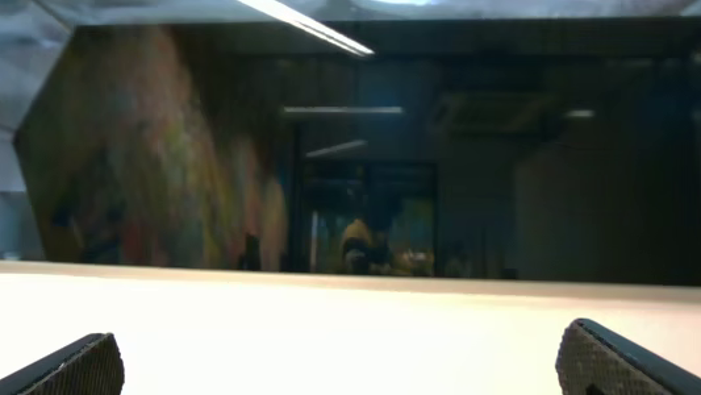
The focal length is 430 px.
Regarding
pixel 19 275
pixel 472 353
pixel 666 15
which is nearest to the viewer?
pixel 472 353

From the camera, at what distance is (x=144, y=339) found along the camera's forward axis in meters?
0.619

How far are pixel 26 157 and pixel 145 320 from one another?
379 millimetres

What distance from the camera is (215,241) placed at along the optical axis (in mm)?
680

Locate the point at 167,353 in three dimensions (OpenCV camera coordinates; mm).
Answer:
(-274, 234, 614)

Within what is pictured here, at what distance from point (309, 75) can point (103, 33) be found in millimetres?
386

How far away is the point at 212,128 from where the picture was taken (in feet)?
2.324

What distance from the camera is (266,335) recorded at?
0.613 metres

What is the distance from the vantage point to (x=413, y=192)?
2.240 ft

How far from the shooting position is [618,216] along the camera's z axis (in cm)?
66.9

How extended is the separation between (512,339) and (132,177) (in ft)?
2.120

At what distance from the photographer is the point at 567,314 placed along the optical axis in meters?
0.602

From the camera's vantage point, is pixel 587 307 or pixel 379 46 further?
pixel 379 46

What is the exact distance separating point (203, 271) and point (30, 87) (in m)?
0.476

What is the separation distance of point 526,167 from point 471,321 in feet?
0.840

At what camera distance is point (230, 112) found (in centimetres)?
71.1

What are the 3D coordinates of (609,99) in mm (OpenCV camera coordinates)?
(405, -153, 697)

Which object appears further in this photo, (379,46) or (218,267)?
(379,46)

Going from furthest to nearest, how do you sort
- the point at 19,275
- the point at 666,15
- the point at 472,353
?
the point at 666,15, the point at 19,275, the point at 472,353

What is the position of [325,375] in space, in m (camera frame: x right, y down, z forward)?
(-0.036, 0.255, 0.602)

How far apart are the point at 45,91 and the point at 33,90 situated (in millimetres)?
24

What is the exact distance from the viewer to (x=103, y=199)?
0.698 metres

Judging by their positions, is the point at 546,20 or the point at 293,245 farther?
the point at 546,20
